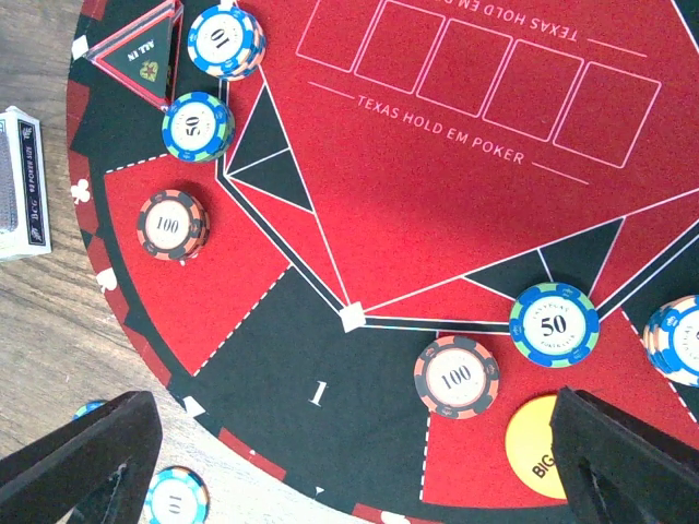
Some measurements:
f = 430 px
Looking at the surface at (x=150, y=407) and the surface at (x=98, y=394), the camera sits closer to the surface at (x=150, y=407).
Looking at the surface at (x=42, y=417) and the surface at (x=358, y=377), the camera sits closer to the surface at (x=358, y=377).
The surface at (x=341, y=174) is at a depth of twenty-three centimetres.
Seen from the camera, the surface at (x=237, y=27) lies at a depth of twenty-four centimetres.
